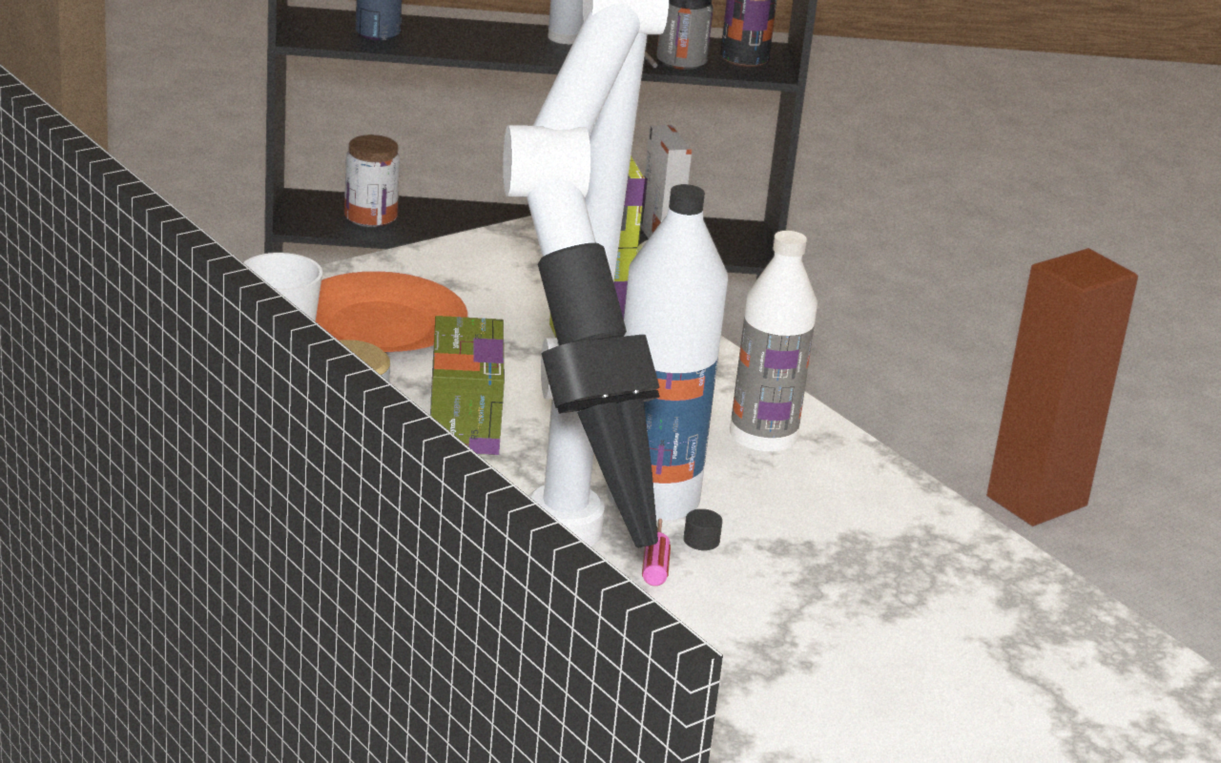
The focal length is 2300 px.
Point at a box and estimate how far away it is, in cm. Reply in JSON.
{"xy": [469, 380], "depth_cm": 213.9}
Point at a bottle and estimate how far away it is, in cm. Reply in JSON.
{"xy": [679, 345], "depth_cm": 201.7}
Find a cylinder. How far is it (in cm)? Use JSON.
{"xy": [702, 529], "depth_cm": 205.6}
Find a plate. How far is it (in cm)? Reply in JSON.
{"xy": [385, 308], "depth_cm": 241.3}
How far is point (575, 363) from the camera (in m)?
1.645
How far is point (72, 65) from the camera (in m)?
3.496
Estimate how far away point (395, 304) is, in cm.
242.3
